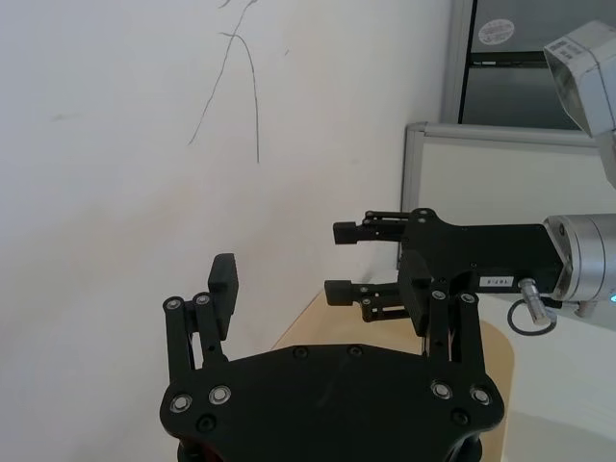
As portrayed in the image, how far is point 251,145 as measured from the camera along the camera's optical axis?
32.1 centimetres

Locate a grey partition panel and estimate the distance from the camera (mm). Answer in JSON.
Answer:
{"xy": [453, 160], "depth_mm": 670}

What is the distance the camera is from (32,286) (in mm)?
207

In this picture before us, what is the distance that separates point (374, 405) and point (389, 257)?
0.70 meters

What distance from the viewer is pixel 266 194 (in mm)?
360

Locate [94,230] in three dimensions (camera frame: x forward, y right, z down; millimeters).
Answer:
(229, -129, -1)

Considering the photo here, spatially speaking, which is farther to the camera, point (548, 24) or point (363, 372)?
point (548, 24)

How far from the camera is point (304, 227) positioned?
0.45 metres

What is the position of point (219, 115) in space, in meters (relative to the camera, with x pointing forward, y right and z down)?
(0.280, -0.065, -0.086)

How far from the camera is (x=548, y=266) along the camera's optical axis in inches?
9.15

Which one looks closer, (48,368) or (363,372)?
(363,372)

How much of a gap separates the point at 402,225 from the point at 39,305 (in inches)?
9.35

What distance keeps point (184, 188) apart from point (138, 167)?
4.3 cm

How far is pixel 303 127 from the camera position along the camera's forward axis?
0.38 metres

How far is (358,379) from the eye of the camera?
0.12 meters

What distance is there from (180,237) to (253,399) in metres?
0.20

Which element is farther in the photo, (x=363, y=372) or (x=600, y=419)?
(x=600, y=419)

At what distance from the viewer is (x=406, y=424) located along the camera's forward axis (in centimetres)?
10.4
